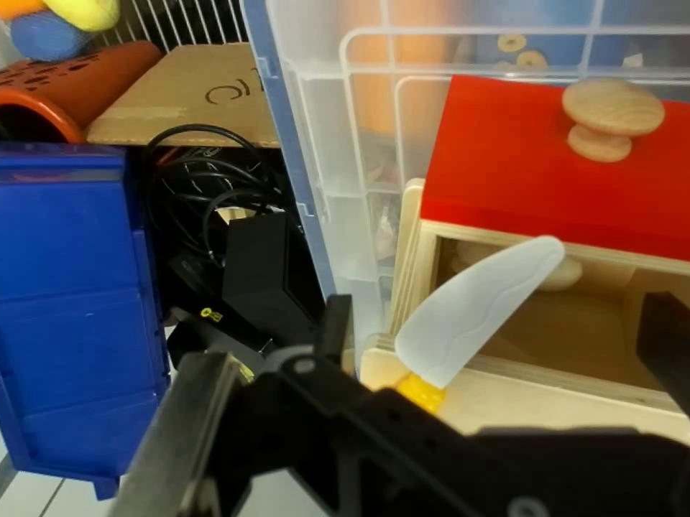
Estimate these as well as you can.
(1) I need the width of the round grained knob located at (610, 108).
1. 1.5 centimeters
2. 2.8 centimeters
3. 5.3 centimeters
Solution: 2.
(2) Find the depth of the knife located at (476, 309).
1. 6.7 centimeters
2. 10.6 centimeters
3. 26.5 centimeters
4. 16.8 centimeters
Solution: 4.
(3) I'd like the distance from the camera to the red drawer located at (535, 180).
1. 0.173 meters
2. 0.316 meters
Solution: 1.
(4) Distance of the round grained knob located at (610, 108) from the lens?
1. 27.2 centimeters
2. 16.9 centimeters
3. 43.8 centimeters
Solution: 2.
